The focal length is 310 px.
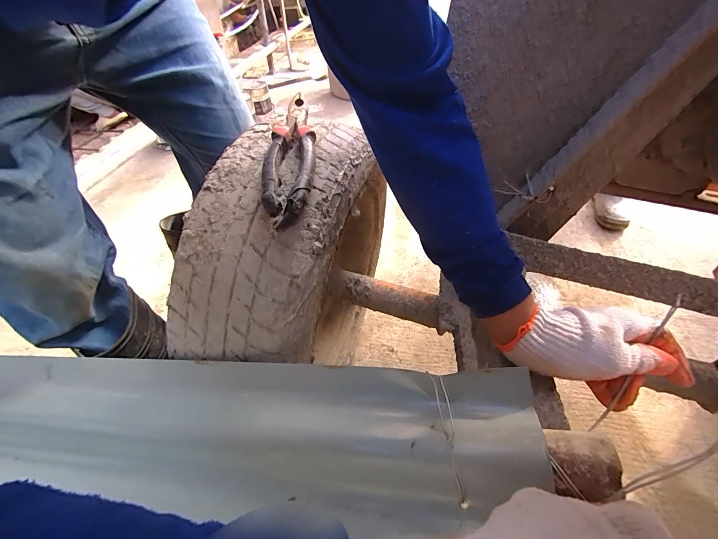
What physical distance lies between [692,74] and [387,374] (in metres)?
0.40

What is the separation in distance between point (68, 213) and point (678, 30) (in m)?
0.68

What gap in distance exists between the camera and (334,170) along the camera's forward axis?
1.276 ft

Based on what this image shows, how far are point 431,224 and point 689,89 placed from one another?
0.908 ft

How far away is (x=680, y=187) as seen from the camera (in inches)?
20.35

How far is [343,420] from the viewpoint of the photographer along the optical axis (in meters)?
0.29

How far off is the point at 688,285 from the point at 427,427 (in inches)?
14.41

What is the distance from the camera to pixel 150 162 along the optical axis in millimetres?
1593

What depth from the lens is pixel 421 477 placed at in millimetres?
258

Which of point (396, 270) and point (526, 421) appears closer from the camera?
point (526, 421)

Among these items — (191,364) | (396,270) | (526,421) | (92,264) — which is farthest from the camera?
(396,270)

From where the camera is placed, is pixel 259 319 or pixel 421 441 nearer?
pixel 421 441

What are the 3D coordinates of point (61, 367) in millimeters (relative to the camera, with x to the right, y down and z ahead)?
(-393, 130, 406)

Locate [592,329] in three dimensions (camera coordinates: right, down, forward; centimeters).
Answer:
(21.2, 5.4, 27.8)

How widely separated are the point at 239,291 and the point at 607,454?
35.5 cm

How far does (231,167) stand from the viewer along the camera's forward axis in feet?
1.26

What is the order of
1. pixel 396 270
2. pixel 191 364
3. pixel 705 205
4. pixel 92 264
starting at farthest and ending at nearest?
pixel 396 270 → pixel 705 205 → pixel 92 264 → pixel 191 364

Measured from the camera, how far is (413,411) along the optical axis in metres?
0.28

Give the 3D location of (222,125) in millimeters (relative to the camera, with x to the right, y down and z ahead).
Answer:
(-220, -232, 495)

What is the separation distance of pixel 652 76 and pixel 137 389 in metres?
0.61

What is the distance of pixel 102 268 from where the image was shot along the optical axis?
445 millimetres

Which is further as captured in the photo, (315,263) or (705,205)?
(705,205)

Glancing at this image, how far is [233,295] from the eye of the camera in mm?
344
